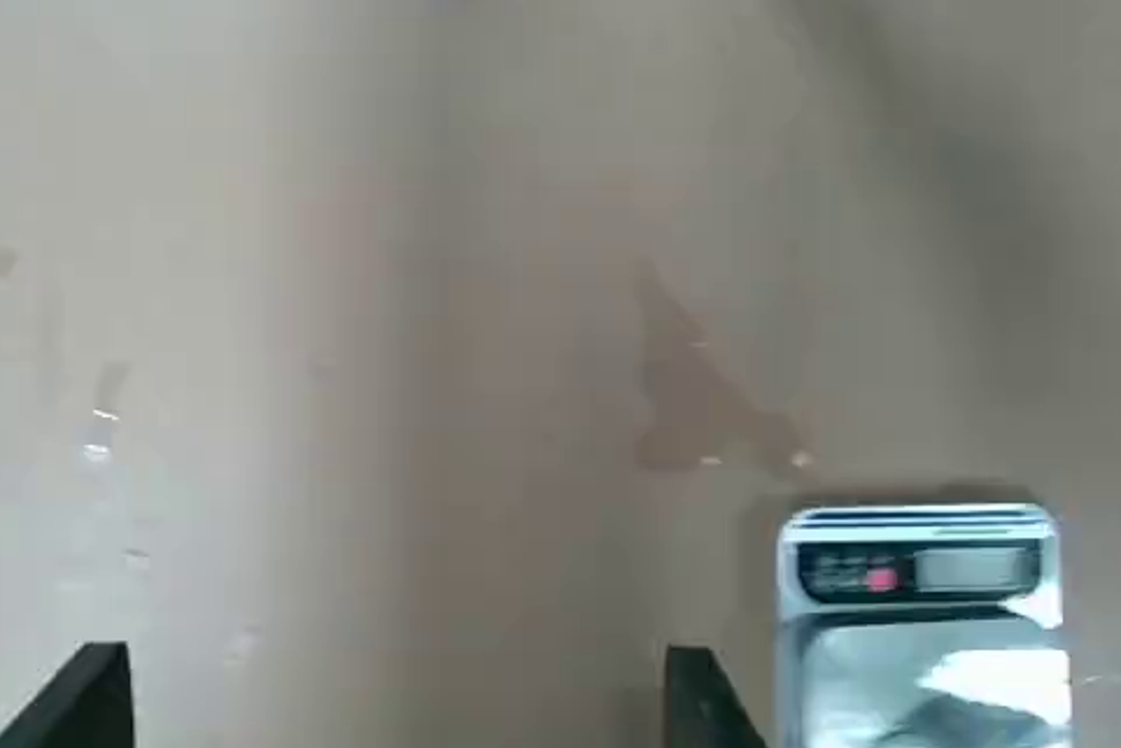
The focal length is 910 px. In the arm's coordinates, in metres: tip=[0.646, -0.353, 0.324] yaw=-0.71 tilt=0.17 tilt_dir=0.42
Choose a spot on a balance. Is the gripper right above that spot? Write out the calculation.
Balance: pixel (919, 653)
Spot straight below the gripper: (400, 479)
Error right in the image ≈ 0.265 m
Error up in the image ≈ -0.087 m
Image right, in the arm's axes = (cos(yaw), sin(yaw)) = (cos(-0.71), sin(-0.71)) = (0.758, -0.652)
Image up, in the arm's axes = (-sin(yaw), cos(yaw)) = (0.652, 0.758)
Move = error right · image right + error up · image up = 0.265 · (0.758, -0.652) + (-0.087) · (0.652, 0.758) = (0.144, -0.239) m
Target = tip + move = (0.646, -0.353) + (0.144, -0.239) = (0.790, -0.592) m
Distance to move = √(0.144² + (-0.239)²) = 0.279 m
Lined up (within 0.02 m)? 0.279 ≥ 0.02, so no
